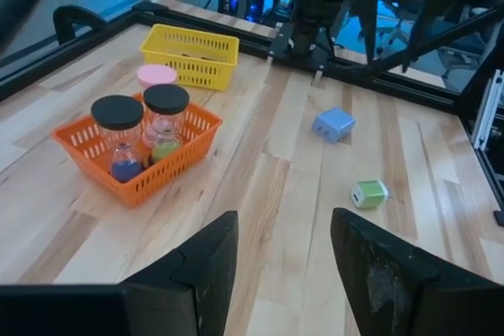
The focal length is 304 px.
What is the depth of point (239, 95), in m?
0.53
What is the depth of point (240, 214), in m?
0.35
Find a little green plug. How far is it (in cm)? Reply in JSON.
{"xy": [369, 192], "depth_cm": 37.5}
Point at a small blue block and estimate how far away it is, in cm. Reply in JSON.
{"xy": [333, 123], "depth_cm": 47.0}
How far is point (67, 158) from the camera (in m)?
0.36
